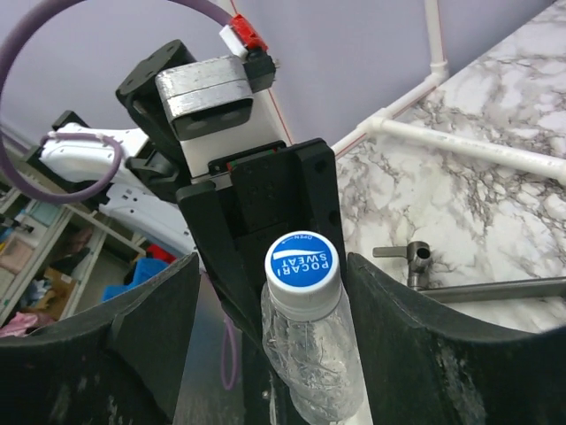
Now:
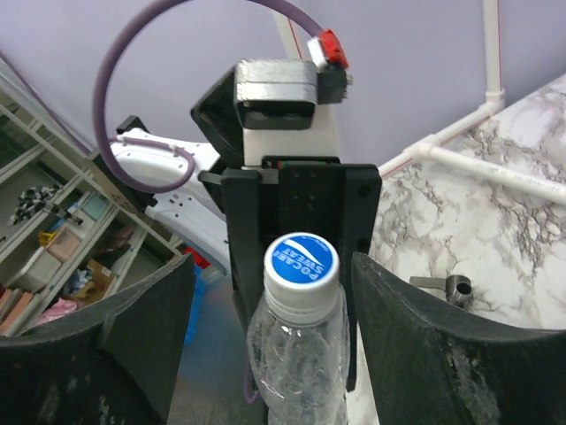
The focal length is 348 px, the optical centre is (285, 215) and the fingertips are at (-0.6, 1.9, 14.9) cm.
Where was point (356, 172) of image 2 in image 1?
[307, 150]
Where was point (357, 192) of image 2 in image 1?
[314, 169]
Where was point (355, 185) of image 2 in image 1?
[310, 163]
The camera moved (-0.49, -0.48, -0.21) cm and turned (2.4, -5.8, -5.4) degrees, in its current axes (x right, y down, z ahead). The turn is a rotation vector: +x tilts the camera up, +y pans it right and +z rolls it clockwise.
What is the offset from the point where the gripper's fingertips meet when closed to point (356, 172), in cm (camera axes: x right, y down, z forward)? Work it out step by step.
Match in image 1: (307, 150)
Lens distortion: small
With the camera's turn undone = (307, 150) rotated by (-2.4, 5.8, 5.4) degrees = (348, 168)
Disparity in x = 348 - 356 = -8 px, too small to triangulate
Estimated depth: about 20.2 cm
Right of the camera = (x - centre x) * depth / focal length = (356 - 285) * 20.2 / 348 = 4.1 cm
Down from the camera = (y - centre y) * depth / focal length = (172 - 215) * 20.2 / 348 = -2.5 cm
From the fingertips = (right, down, depth) - fingertips = (4.1, -2.5, 20.2) - (-0.6, 1.9, 14.9) = (4.7, -4.4, 5.3) cm
Is that point where the fingertips would close? no
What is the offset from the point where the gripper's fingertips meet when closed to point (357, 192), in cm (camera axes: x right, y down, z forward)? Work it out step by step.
Match in image 1: (314, 169)
Lens distortion: small
With the camera's turn undone = (314, 169) rotated by (-2.4, 5.8, 5.4) degrees = (353, 188)
Disparity in x = 353 - 357 = -4 px, too small to triangulate
Estimated depth: about 20.0 cm
Right of the camera = (x - centre x) * depth / focal length = (357 - 285) * 20.0 / 348 = 4.1 cm
Down from the camera = (y - centre y) * depth / focal length = (192 - 215) * 20.0 / 348 = -1.3 cm
From the fingertips = (right, down, depth) - fingertips = (4.1, -1.3, 20.0) - (-0.6, 1.9, 14.9) = (4.7, -3.2, 5.1) cm
Is that point where the fingertips would close? no
